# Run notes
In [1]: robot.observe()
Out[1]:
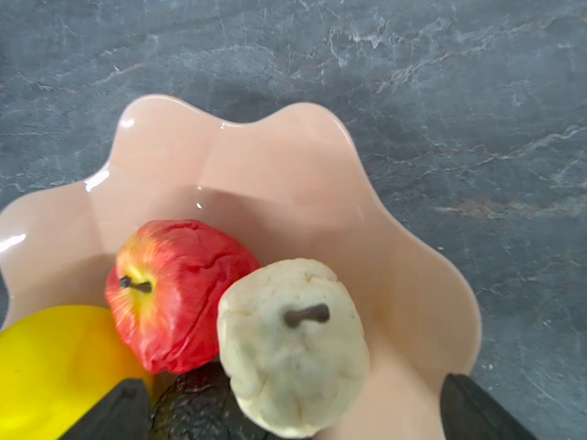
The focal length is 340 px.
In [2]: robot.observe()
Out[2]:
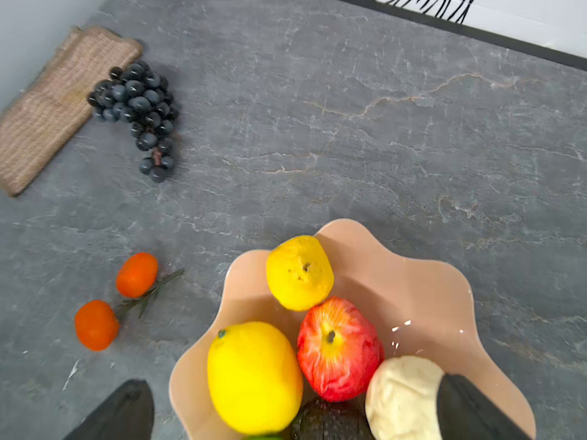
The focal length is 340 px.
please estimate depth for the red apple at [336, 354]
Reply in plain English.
About 24.8 cm.
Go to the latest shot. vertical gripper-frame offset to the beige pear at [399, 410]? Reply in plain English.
12.6 cm down in the tool frame.
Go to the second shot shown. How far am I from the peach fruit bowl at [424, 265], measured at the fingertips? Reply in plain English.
21.6 cm, roughly.
